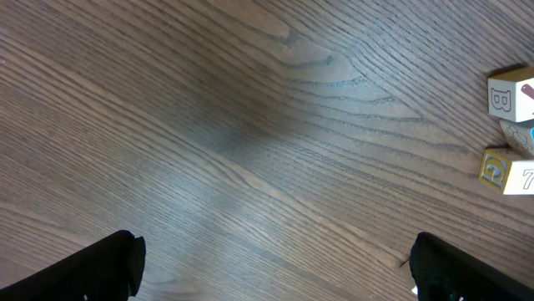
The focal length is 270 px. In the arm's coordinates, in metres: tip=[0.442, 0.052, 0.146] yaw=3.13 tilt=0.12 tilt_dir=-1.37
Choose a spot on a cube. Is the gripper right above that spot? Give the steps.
Cube: pixel (511, 86)
Going straight down, the gripper lands at: (271, 131)
Gap right in the image ≈ 0.171 m
Gap up in the image ≈ 0.045 m
Image right, in the arm's axes = (cos(yaw), sin(yaw)) = (cos(3.13), sin(3.13)) = (-1.000, 0.012)
Image up, in the arm's axes = (-sin(yaw), cos(yaw)) = (-0.012, -1.000)
Move = gap right × image right + gap up × image up = 0.171 × (-1.000, 0.012) + 0.045 × (-0.012, -1.000) = (-0.172, -0.043) m
Goal = tip + move = (0.442, 0.052) + (-0.172, -0.043) = (0.270, 0.009) m
Distance to move = √((-0.172)² + (-0.043)²) = 0.177 m
Lined up (within 0.02 m)? 0.177 ≥ 0.02, so no
